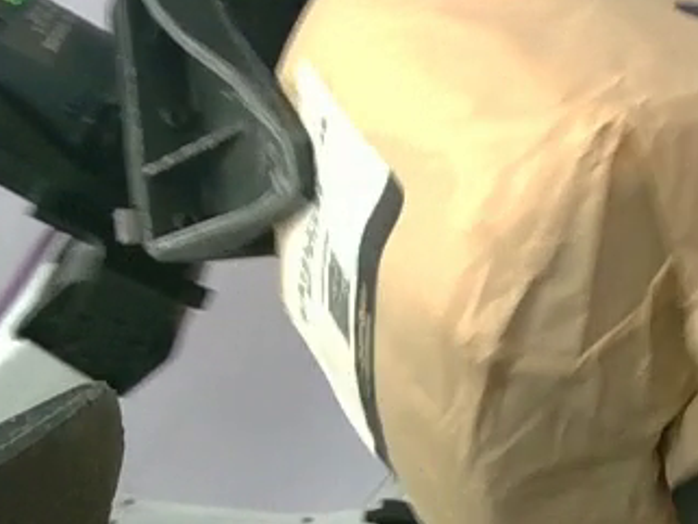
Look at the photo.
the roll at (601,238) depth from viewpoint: 116 mm
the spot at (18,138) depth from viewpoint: 347 mm
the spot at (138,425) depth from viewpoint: 843 mm
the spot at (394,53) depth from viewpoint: 164 mm
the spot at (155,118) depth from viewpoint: 262 mm
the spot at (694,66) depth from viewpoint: 122 mm
